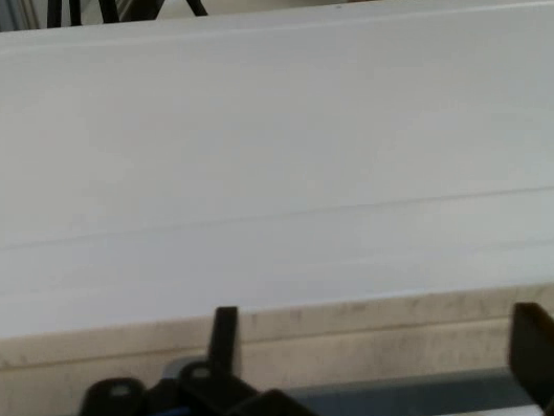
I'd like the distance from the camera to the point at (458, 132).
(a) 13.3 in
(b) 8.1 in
a
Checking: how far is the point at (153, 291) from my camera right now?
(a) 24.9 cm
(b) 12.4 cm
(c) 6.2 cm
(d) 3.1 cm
a
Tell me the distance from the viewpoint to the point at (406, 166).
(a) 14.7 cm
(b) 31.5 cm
b
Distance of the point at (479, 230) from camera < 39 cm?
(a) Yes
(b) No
a
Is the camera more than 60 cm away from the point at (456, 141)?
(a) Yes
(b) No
b
